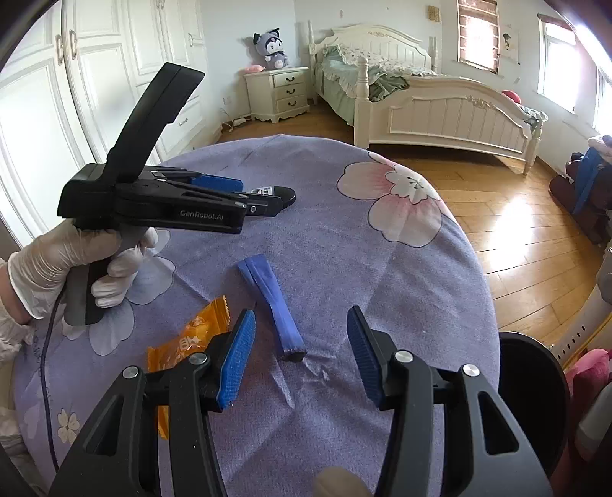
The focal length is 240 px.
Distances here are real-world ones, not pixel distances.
1. What distance separates the point at (438, 109) from the point at (454, 324)?
1622 millimeters
2. Camera distance of the point at (457, 338)?
124 millimeters
3. Please report the distance between the lens and the point at (220, 301).
155 millimeters
4. What's the z-distance of the point at (304, 268) from the camera?
178 millimeters
5. Let me know the depth of the point at (290, 90).
2125 millimeters
